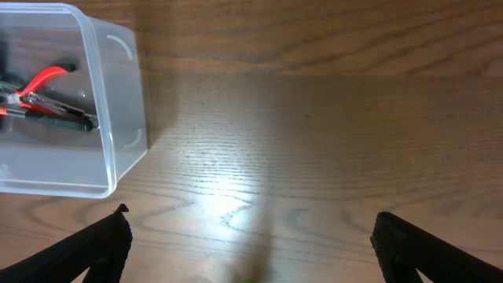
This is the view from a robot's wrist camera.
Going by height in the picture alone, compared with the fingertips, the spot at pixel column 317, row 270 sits lower.
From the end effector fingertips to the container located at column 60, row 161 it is 348 millimeters.
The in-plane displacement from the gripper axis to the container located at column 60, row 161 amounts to 253 millimeters left and 94 millimeters down.
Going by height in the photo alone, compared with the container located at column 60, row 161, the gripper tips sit lower.
